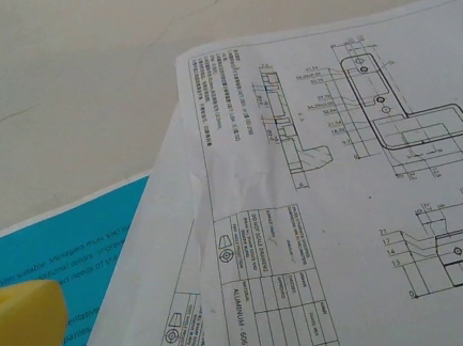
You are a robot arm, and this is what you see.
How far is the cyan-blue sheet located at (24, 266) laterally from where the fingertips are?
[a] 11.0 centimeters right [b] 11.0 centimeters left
[b]
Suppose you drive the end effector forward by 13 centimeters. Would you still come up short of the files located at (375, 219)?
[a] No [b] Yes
[a]
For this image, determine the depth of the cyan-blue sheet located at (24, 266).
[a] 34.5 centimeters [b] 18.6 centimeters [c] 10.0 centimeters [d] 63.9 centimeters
[b]
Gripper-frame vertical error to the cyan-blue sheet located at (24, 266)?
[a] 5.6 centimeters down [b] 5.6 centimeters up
[a]
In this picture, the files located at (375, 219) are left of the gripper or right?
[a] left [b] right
[b]
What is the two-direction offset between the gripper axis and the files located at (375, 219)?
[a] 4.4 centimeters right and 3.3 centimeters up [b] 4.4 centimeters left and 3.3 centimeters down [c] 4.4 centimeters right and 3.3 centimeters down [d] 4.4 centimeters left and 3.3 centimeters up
[c]
